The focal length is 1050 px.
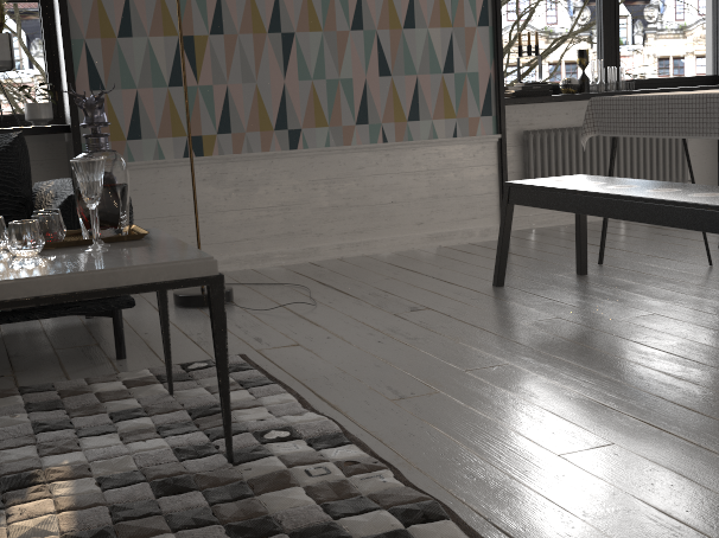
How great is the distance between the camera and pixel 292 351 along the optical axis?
360 cm

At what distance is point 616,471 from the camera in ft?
7.56

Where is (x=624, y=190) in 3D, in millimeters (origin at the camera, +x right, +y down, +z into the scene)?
(966, -287, 3801)

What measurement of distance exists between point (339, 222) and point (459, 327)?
194cm

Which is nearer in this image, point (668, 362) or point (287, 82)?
point (668, 362)

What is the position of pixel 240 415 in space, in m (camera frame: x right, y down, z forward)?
(-0.32, 0.39, 2.82)

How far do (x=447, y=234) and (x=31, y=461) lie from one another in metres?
3.60

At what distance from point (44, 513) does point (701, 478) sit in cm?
139

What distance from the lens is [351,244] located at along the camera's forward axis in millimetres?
5646

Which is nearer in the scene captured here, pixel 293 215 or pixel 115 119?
pixel 115 119

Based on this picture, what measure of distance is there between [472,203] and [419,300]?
1.68 m

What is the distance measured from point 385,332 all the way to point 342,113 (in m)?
2.05

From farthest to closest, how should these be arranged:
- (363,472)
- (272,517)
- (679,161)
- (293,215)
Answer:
(679,161) > (293,215) > (363,472) > (272,517)

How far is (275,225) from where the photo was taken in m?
5.49

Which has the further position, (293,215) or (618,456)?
(293,215)

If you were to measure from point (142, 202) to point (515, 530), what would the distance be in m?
3.59

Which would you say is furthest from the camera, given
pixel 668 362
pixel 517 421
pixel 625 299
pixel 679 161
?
pixel 679 161

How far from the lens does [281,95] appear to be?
5.42 metres

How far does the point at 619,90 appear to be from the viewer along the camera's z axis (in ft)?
20.4

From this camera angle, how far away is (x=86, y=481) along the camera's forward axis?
2396 millimetres

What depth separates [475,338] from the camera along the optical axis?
143 inches

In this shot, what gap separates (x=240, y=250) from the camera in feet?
17.9

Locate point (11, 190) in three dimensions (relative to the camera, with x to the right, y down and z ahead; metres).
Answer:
(-1.30, -0.30, 3.96)
